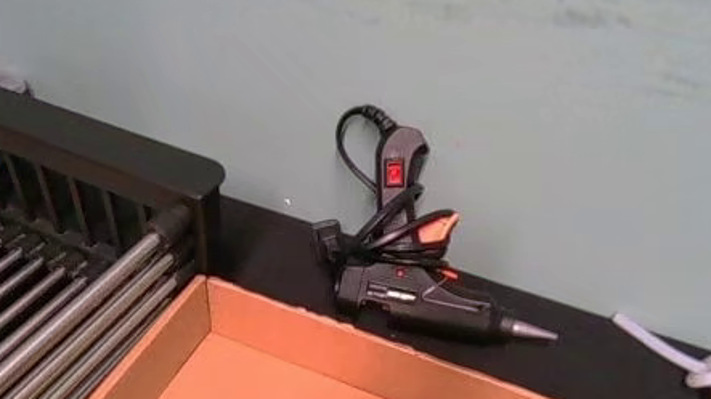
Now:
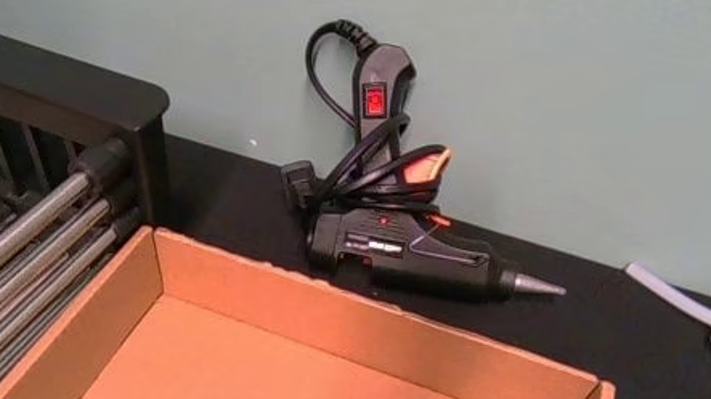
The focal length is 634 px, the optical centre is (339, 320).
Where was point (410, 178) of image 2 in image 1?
[423, 238]
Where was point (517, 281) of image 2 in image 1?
[515, 327]
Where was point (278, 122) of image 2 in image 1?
[310, 185]
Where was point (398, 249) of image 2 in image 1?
[412, 297]
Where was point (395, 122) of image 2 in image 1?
[411, 192]
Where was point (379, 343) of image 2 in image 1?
[395, 378]
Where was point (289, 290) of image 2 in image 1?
[319, 332]
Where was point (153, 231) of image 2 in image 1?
[206, 279]
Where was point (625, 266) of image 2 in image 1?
[612, 316]
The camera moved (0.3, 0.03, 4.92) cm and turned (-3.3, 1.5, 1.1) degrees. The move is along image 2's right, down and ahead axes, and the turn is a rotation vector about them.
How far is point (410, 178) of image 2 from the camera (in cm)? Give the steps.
Same point in image 1: (423, 238)
Lens distortion: small
With the camera's turn undone = (423, 238) rotated by (3.3, -1.5, -1.1) degrees = (405, 199)
Parallax in y = 199 - 178 = 21 px
Pixels from centre = 199 - 320 = -121 px
Depth = (focal length * move down - pixels from centre * move ahead) / parallax = (634 * 0.03 - (-121) * 4.92) / 21 = (19.02 - (-595.32)) / 21 = 614.34 / 21 = 29.3 cm
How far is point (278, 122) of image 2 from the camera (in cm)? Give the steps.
Same point in image 1: (310, 185)
Lens distortion: small
With the camera's turn undone = (310, 185) rotated by (3.3, -1.5, -1.1) degrees = (290, 147)
Parallax in y = 147 - 122 = 25 px
Pixels from centre = 147 - 320 = -173 px
Depth = (focal length * move down - pixels from centre * move ahead) / parallax = (634 * 0.03 - (-173) * 4.92) / 25 = (19.02 - (-851.16)) / 25 = 870.18 / 25 = 34.8 cm
